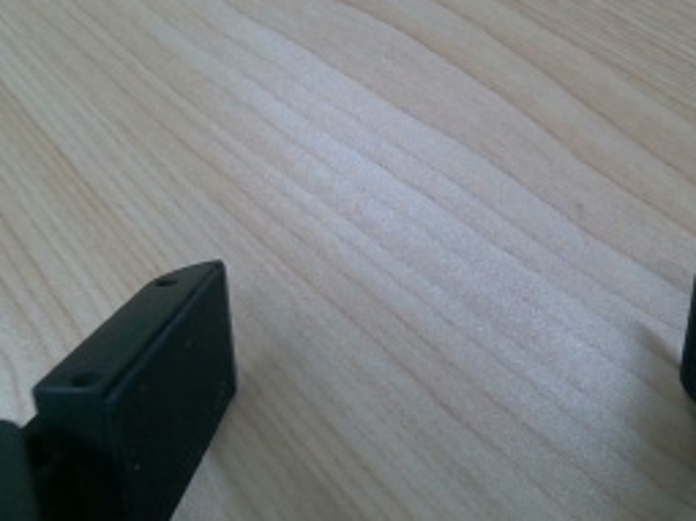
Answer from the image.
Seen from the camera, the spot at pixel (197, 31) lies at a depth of 14.8 cm.
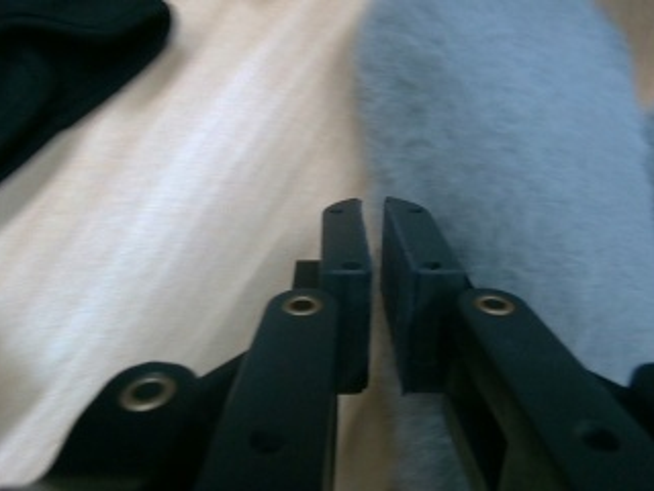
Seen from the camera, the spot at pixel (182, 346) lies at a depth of 11.1 cm.
